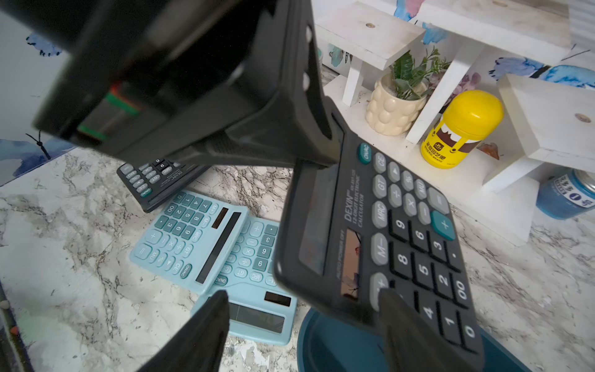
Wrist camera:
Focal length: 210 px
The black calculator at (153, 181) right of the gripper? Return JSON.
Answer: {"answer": false}
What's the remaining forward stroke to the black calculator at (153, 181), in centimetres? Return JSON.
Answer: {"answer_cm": 23.8}
